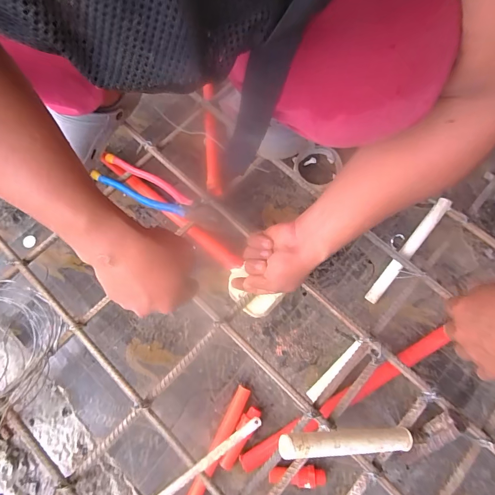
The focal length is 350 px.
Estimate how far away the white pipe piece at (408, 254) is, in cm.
58.0
